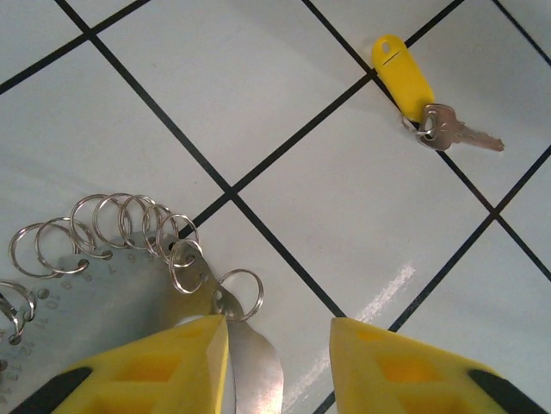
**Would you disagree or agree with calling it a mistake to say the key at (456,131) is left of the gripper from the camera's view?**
Agree

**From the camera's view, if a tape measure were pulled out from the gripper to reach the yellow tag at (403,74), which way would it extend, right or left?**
Right

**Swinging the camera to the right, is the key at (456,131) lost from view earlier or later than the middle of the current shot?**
Later

